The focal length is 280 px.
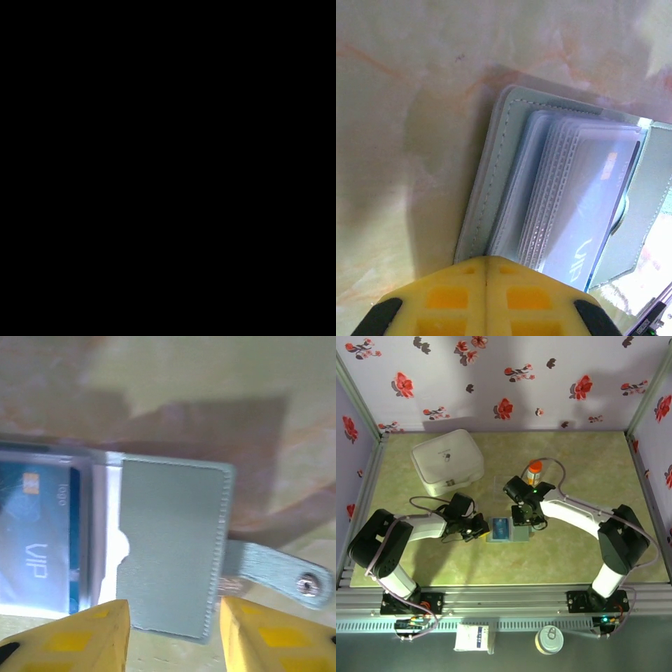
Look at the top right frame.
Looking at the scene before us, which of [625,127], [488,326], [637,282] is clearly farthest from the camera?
[637,282]

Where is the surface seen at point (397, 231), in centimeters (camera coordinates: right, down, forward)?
(-2.7, 1.6, 6.9)

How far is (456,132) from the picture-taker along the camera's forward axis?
7.1cm

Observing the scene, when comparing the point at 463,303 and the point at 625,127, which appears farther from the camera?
the point at 625,127

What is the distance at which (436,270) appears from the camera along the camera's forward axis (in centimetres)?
8.3

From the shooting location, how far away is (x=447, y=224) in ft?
0.263

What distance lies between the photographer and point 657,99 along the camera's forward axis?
16.1 cm

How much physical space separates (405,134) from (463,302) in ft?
0.149

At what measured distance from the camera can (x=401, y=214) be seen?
2.67 inches

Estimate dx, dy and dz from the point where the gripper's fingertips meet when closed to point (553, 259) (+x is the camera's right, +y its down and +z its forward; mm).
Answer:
(24, 4, 7)

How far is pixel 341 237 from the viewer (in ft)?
0.193

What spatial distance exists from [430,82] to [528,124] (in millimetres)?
32

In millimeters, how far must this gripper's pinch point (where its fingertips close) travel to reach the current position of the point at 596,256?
62

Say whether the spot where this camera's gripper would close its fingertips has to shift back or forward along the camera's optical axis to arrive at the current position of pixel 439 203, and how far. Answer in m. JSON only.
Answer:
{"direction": "back", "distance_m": 0.020}

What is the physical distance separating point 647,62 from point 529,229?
10.3 centimetres

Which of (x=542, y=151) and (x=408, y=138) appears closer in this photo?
(x=408, y=138)

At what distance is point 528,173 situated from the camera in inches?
3.43

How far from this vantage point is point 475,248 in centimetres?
8.7

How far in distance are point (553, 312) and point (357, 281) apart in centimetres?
4.7

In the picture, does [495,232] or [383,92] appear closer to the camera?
[383,92]

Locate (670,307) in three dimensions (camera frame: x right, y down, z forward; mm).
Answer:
(273, 230, 471)

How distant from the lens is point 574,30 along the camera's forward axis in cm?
9.1

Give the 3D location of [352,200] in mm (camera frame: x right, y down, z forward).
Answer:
(-33, 7, 58)

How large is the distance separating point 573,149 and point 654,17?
0.087 meters

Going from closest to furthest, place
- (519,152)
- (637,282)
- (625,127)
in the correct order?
1. (519,152)
2. (625,127)
3. (637,282)

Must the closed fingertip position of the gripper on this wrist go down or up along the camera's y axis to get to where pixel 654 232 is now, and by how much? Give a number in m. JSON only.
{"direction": "down", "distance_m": 0.031}

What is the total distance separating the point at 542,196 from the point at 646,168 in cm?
9.5
